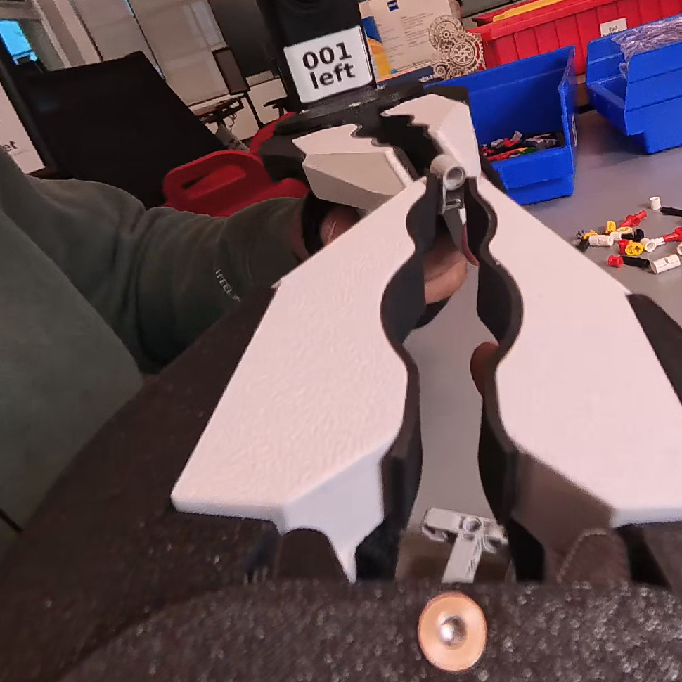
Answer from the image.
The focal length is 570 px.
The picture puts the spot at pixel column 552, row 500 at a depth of 7.0 cm.
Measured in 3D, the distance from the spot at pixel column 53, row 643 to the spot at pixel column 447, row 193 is 11.2 cm.
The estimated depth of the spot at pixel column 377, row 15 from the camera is 115.0 cm.
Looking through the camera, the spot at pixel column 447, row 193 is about 13.9 cm away.
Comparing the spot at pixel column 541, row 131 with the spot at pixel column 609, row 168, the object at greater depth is the spot at pixel column 541, row 131.
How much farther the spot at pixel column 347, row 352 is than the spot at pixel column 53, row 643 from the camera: 2.2 cm.
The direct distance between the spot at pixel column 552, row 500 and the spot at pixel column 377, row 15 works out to 131.0 cm.
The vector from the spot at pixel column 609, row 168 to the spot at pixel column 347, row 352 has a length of 52.0 cm.
